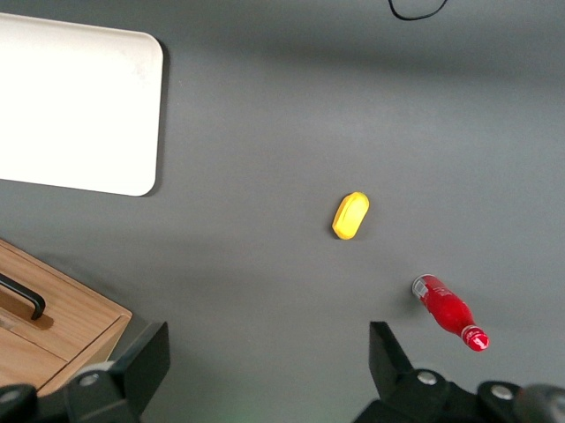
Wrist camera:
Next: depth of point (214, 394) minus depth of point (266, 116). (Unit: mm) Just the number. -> 90
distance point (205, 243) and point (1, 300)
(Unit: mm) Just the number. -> 305
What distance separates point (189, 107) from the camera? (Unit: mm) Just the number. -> 569
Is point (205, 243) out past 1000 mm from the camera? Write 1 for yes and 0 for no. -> 0
